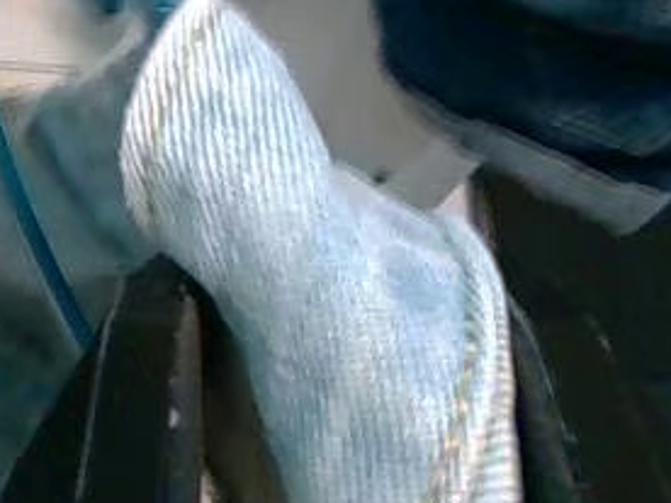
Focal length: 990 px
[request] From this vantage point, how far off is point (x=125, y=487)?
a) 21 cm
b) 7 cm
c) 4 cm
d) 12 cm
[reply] b
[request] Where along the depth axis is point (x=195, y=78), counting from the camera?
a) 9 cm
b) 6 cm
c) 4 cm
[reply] a
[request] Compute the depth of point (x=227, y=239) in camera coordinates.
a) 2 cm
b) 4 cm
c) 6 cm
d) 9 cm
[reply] d
